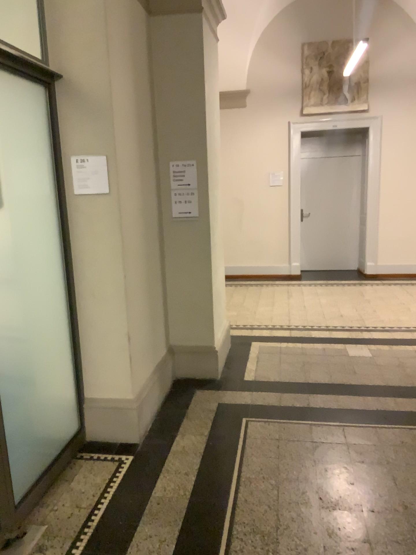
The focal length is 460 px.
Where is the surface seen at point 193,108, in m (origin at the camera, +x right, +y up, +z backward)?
(-0.11, 1.21, -3.44)

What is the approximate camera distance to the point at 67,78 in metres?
2.57

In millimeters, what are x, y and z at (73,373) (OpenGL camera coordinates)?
(-813, -618, -2826)

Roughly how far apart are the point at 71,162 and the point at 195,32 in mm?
1454

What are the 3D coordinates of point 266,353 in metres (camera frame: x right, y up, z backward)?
(0.55, -0.75, -4.26)

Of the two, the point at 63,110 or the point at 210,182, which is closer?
the point at 63,110

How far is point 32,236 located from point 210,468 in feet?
5.17

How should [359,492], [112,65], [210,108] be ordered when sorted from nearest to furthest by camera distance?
1. [359,492]
2. [112,65]
3. [210,108]

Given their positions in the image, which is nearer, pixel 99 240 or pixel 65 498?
pixel 65 498

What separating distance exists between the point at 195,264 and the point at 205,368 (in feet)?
2.78

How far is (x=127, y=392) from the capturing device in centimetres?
288

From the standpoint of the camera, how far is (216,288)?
3803 millimetres

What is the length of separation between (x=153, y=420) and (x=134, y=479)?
61 centimetres

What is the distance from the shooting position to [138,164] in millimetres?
3117

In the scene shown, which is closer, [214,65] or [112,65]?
[112,65]

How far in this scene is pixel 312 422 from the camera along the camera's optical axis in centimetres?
302

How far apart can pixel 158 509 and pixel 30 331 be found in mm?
1080

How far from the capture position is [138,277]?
3.00 meters

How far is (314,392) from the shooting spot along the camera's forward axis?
344 cm

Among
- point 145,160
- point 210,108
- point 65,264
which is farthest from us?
point 210,108

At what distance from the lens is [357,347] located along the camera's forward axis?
14.3 feet

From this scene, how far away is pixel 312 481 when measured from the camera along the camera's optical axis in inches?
95.7

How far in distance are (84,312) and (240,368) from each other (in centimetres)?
161
